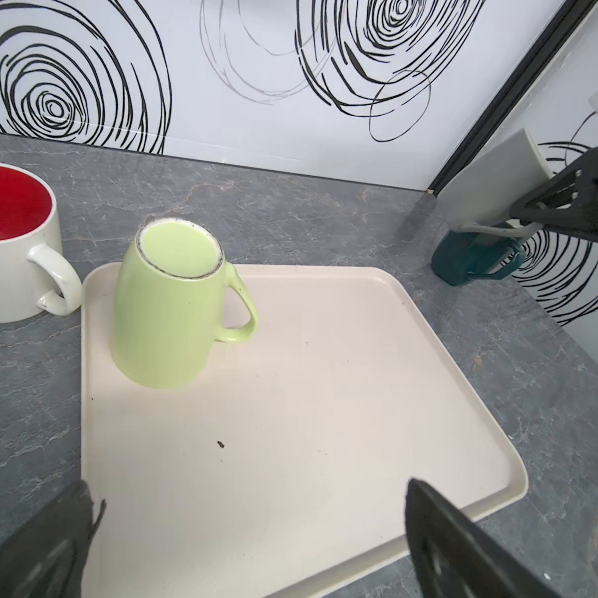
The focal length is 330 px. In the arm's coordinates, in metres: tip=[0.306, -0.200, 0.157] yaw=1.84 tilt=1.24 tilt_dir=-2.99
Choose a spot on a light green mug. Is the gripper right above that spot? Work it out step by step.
Light green mug: at (175, 277)
Where the gripper would land: (170, 569)
Gap right in the picture ≈ -0.032 m
Gap up in the picture ≈ 0.120 m
Picture right, in the arm's axes = (cos(yaw), sin(yaw)) = (cos(1.84), sin(1.84)) = (-0.266, 0.964)
Picture up, in the arm's axes = (-sin(yaw), cos(yaw)) = (-0.964, -0.266)
Move = gap right × picture right + gap up × picture up = -0.032 × (-0.266, 0.964) + 0.120 × (-0.964, -0.266) = (-0.107, -0.063) m
New position = tip + move = (0.306, -0.200) + (-0.107, -0.063) = (0.199, -0.263) m
Length of the move = √((-0.107)² + (-0.063)²) = 0.124 m
Lined up (within 0.02 m)? 0.124 ≥ 0.02, so no
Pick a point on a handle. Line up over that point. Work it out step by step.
Handle: at (62, 304)
Where the gripper would land: (170, 569)
Gap right in the picture ≈ -0.112 m
Gap up in the picture ≈ 0.150 m
Picture right, in the arm's axes = (cos(yaw), sin(yaw)) = (cos(1.84), sin(1.84)) = (-0.266, 0.964)
Picture up, in the arm's axes = (-sin(yaw), cos(yaw)) = (-0.964, -0.266)
Move = gap right × picture right + gap up × picture up = -0.112 × (-0.266, 0.964) + 0.150 × (-0.964, -0.266) = (-0.115, -0.148) m
New position = tip + move = (0.306, -0.200) + (-0.115, -0.148) = (0.191, -0.348) m
Length of the move = √((-0.115)² + (-0.148)²) = 0.187 m
Already lined up (within 0.02 m)? 0.187 ≥ 0.02, so no
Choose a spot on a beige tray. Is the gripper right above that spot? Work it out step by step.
Beige tray: at (341, 405)
Where the gripper would land: (170, 569)
Gap right in the picture ≈ 0.138 m
Gap up in the picture ≈ 0.118 m
Picture right, in the arm's axes = (cos(yaw), sin(yaw)) = (cos(1.84), sin(1.84)) = (-0.266, 0.964)
Picture up, in the arm's axes = (-sin(yaw), cos(yaw)) = (-0.964, -0.266)
Move = gap right × picture right + gap up × picture up = 0.138 × (-0.266, 0.964) + 0.118 × (-0.964, -0.266) = (-0.150, 0.102) m
New position = tip + move = (0.306, -0.200) + (-0.150, 0.102) = (0.156, -0.098) m
Length of the move = √((-0.150)² + 0.102²) = 0.181 m
Lined up (within 0.02 m)? 0.181 ≥ 0.02, so no
